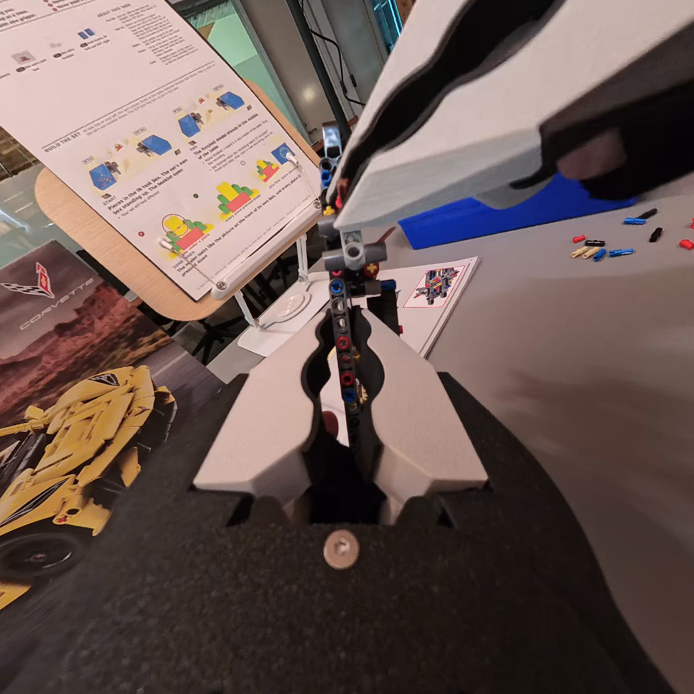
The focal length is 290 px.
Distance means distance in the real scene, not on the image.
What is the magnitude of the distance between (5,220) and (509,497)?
449.0 cm

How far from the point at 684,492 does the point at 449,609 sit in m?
0.191

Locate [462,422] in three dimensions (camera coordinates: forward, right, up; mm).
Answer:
(79, 31, -20)

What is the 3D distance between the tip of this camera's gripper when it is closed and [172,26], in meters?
0.560

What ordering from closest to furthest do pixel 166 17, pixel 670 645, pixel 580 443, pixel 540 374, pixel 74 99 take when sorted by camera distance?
pixel 670 645 → pixel 580 443 → pixel 540 374 → pixel 74 99 → pixel 166 17

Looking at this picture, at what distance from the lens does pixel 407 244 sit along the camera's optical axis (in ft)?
1.691

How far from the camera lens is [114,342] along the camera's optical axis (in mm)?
303

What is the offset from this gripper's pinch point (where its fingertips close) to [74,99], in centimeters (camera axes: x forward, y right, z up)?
(20.0, -32.9, 28.5)

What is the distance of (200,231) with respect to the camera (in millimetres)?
388

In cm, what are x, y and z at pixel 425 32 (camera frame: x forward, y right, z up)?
(7.9, 2.1, 8.5)

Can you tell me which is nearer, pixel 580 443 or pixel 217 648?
pixel 217 648

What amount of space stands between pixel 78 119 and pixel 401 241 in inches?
18.48

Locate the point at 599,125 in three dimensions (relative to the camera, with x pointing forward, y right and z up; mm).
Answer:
(60, 52, 46)

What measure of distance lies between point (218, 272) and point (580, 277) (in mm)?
410

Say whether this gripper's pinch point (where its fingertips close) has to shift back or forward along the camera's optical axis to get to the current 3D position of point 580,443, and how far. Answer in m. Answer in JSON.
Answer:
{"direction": "forward", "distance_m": 0.032}

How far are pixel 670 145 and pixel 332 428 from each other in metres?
0.225

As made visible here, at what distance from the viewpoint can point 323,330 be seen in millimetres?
121

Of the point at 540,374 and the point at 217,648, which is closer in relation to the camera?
the point at 217,648

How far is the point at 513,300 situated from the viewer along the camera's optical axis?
29.7 centimetres

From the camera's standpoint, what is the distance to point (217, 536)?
0.051 metres

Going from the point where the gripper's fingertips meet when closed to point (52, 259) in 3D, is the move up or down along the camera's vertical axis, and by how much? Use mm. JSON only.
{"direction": "up", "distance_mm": 67}

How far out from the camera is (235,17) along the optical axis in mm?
3467

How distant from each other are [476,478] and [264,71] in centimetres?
517.1

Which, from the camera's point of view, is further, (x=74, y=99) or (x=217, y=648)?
(x=74, y=99)

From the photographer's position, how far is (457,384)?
9.3cm

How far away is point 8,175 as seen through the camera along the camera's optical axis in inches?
117.32

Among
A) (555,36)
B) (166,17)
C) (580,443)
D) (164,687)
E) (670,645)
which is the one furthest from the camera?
(166,17)
